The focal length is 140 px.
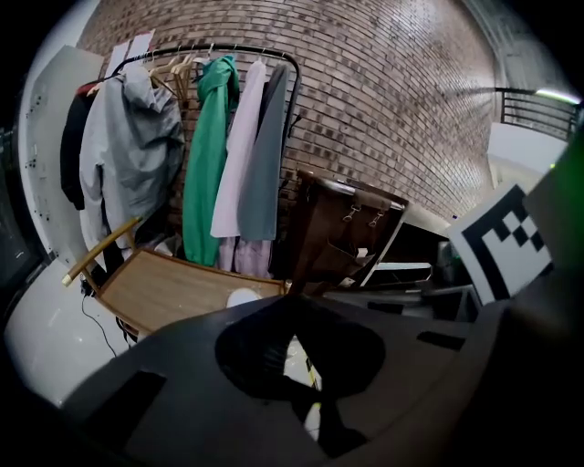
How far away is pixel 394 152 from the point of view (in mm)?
771

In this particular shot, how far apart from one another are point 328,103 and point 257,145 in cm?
63.7

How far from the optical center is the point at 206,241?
430 mm

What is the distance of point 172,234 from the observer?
79.9 centimetres

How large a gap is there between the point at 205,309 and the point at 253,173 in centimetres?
42.8

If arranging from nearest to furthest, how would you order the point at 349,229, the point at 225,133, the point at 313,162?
the point at 225,133 → the point at 349,229 → the point at 313,162

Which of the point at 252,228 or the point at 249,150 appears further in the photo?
the point at 252,228

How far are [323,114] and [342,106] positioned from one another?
13.2 centimetres

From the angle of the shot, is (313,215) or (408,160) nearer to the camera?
(313,215)

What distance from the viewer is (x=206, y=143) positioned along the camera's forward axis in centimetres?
29.6

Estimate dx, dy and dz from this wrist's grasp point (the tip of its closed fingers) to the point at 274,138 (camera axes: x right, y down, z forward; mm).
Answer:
(-54, -276, 186)

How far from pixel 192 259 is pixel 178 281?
0.316 ft

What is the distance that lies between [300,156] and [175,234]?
0.976 m

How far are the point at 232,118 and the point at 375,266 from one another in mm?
744

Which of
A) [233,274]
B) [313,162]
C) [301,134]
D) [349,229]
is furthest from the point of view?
[313,162]

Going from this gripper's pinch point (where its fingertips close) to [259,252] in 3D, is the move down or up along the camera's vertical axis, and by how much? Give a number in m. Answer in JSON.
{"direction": "down", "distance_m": 0.036}

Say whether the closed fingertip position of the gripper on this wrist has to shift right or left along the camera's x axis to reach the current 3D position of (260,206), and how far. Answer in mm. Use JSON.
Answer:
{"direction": "left", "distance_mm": 98}

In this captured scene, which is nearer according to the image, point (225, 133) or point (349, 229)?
point (225, 133)

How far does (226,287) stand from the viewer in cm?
44.1

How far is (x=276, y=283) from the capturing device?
50.3 cm

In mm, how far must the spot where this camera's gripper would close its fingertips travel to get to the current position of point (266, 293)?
404

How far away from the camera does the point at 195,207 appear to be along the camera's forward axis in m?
0.370

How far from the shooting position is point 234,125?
288 millimetres

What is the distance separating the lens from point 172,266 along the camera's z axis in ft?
1.389

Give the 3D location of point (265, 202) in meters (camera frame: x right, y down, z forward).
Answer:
(-0.077, -0.077, 0.367)

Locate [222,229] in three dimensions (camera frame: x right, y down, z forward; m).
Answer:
(-0.209, -0.003, 0.381)

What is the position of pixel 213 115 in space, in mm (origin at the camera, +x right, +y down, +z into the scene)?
(-206, -296, 264)
